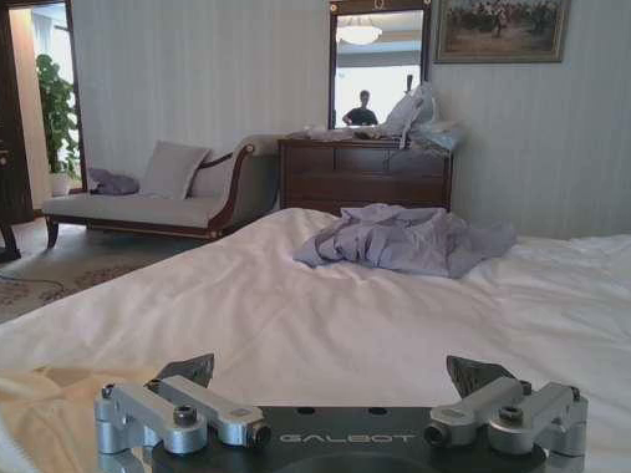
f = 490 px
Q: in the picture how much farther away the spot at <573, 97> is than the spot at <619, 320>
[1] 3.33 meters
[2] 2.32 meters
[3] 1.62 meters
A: [2] 2.32 meters
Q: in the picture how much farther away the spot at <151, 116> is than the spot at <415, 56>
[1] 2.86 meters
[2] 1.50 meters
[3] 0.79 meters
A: [3] 0.79 meters
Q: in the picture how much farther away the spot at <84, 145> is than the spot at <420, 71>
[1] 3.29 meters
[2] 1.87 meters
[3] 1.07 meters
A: [3] 1.07 meters
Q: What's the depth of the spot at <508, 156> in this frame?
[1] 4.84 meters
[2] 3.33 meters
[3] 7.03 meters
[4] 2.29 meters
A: [2] 3.33 meters
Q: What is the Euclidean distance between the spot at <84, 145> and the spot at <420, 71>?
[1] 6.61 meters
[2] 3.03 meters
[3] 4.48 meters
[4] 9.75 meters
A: [2] 3.03 meters
